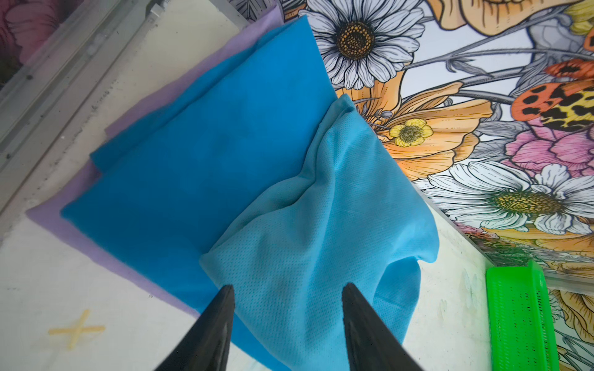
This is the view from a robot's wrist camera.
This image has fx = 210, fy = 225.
What is the separation between the fingertips and the cloth @ 196,159?
1) 19 centimetres
2) 4 centimetres
3) 9 centimetres
Answer:
3
